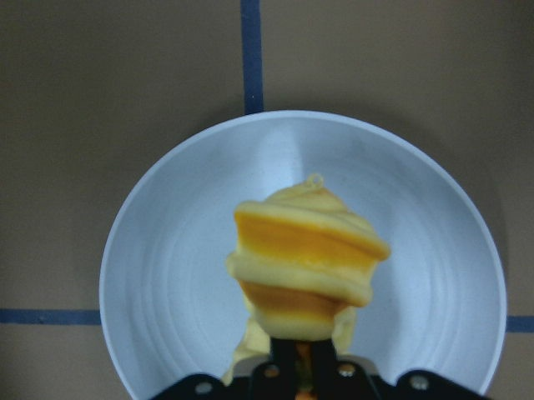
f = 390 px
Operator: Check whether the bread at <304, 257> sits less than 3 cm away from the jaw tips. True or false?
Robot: false
